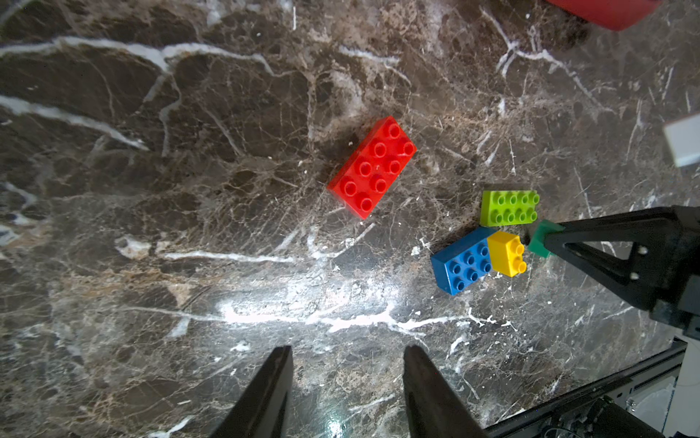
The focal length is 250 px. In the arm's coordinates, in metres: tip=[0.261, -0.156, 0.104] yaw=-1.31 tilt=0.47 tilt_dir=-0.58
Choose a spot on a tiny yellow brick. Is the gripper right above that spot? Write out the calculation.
Tiny yellow brick: at (506, 248)
Going straight down, the gripper lands at: (301, 271)
Error right in the picture ≈ 0.165 m
Error up in the picture ≈ 0.010 m
Picture right, in the arm's axes = (cos(yaw), sin(yaw)) = (cos(-1.31), sin(-1.31)) = (0.258, -0.966)
Picture up, in the arm's axes = (-sin(yaw), cos(yaw)) = (0.966, 0.258)
Move = error right × picture right + error up × picture up = 0.165 × (0.258, -0.966) + 0.010 × (0.966, 0.258) = (0.052, -0.157) m
Target = tip + move = (0.261, -0.156) + (0.052, -0.157) = (0.313, -0.313) m
Length of the move = √(0.052² + (-0.157)²) = 0.165 m
Lined up (within 0.02 m)? 0.165 ≥ 0.02, so no
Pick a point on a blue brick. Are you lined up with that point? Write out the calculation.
Blue brick: at (463, 262)
Going straight down, the gripper lands at: (301, 271)
Error right in the picture ≈ 0.138 m
Error up in the picture ≈ -0.004 m
Picture right, in the arm's axes = (cos(yaw), sin(yaw)) = (cos(-1.31), sin(-1.31)) = (0.258, -0.966)
Picture up, in the arm's axes = (-sin(yaw), cos(yaw)) = (0.966, 0.258)
Move = error right × picture right + error up × picture up = 0.138 × (0.258, -0.966) + (-0.004) × (0.966, 0.258) = (0.032, -0.134) m
Target = tip + move = (0.261, -0.156) + (0.032, -0.134) = (0.293, -0.290) m
Length of the move = √(0.032² + (-0.134)²) = 0.138 m
Lined up (within 0.02 m)? 0.138 ≥ 0.02, so no
